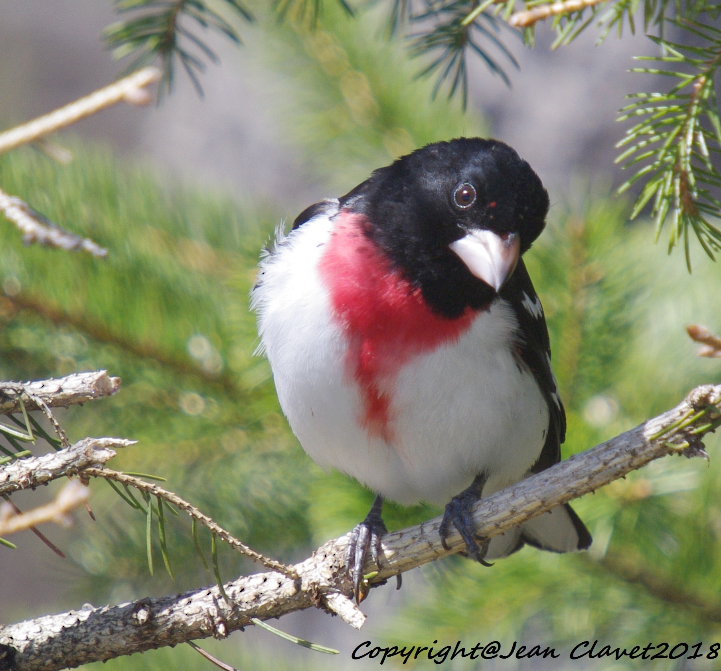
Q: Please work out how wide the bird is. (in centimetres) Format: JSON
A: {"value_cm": 6.7}
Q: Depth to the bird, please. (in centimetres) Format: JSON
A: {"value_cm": 27.1}
